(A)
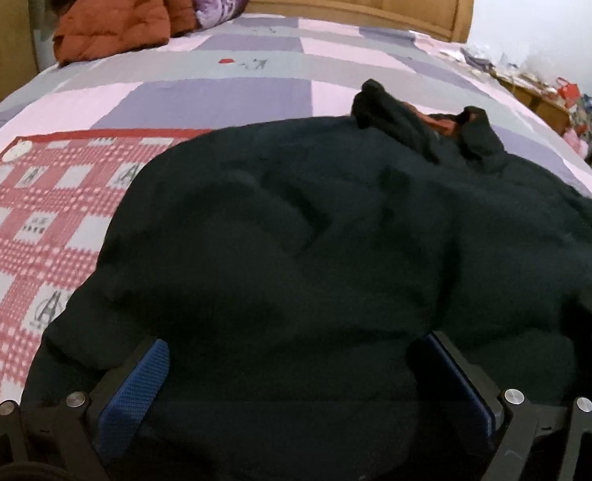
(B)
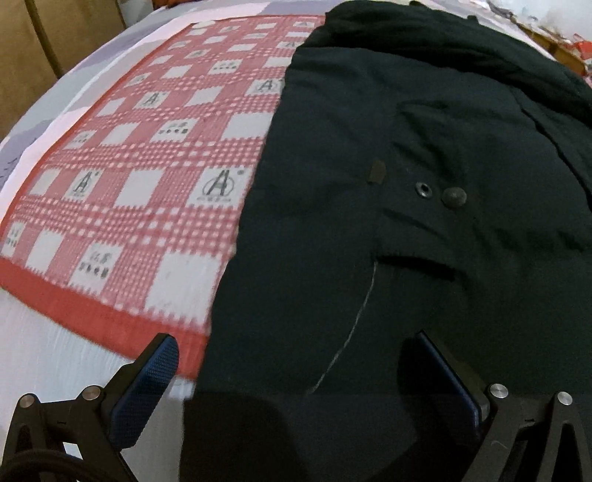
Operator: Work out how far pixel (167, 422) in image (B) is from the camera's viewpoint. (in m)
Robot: roughly 0.085m
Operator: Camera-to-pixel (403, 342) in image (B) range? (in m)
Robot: roughly 0.094m
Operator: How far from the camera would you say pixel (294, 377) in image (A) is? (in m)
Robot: roughly 0.085m
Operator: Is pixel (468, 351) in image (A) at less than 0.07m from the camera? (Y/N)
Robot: N
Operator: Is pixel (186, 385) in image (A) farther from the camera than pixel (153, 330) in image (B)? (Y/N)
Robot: N
